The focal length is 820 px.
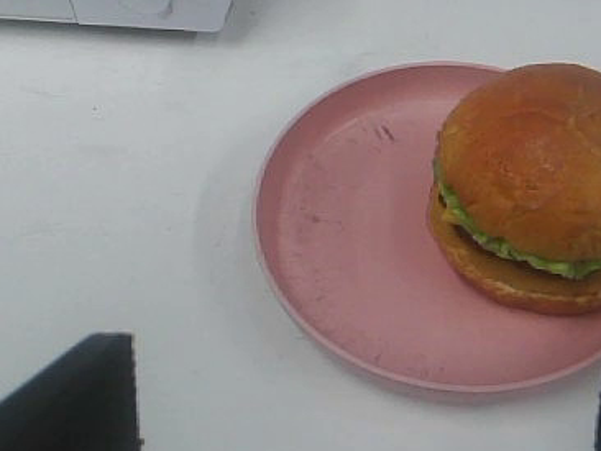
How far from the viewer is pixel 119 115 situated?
1.652 ft

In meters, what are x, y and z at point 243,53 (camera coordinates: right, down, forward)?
(-0.037, -0.113, 0.534)

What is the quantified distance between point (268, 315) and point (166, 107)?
0.164 m

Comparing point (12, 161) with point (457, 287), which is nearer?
point (457, 287)

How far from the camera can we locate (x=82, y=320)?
0.418 m

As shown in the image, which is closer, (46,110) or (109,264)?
(109,264)

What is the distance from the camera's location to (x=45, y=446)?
0.093m

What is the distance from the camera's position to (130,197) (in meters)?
0.464

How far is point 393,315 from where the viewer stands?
401mm

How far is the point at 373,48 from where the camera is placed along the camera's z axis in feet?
1.750

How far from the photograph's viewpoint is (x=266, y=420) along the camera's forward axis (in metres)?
0.381

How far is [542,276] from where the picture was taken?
37.2 cm

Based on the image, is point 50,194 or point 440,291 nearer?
point 440,291

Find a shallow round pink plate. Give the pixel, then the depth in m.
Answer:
(335,225), 0.437 m

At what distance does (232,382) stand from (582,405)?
16.2 cm

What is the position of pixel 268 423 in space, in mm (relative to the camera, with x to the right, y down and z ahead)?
(-14, 89, 379)

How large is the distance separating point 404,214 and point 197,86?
0.165 m

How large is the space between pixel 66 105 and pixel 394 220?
8.58 inches

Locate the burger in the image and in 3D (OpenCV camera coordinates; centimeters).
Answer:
(555,187), at (10.6, -1.6, 33.4)
